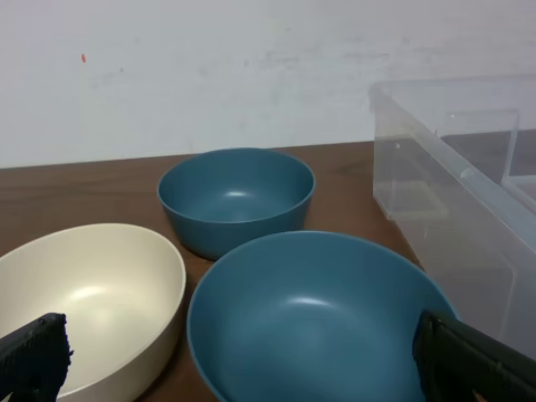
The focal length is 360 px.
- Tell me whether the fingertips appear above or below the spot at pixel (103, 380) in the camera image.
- above
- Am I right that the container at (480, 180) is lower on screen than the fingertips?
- no
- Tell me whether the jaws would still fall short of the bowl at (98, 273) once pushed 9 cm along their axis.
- yes
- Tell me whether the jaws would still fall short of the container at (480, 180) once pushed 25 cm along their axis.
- no
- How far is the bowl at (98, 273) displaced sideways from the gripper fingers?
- left: 4.9 in
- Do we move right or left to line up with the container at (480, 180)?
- right
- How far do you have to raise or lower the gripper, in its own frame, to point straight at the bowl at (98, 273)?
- down: 5.3 in
